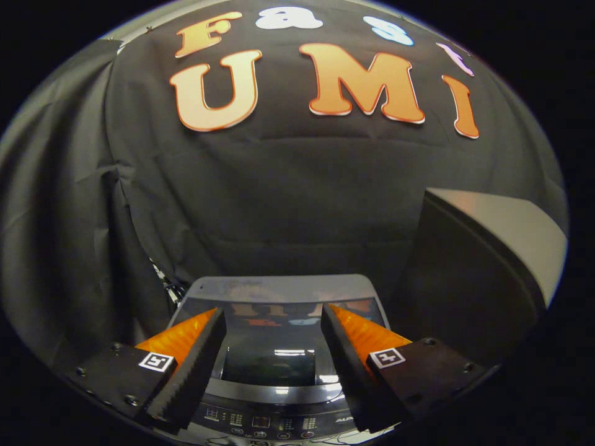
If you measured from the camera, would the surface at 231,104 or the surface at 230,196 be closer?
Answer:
I'd say the surface at 231,104.
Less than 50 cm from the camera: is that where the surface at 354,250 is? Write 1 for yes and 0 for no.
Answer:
0
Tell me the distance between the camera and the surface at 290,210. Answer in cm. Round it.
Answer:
Looks like 62 cm.
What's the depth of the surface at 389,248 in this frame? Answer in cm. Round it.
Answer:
Looks like 66 cm.
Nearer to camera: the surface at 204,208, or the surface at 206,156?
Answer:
It looks like the surface at 206,156 is nearer.
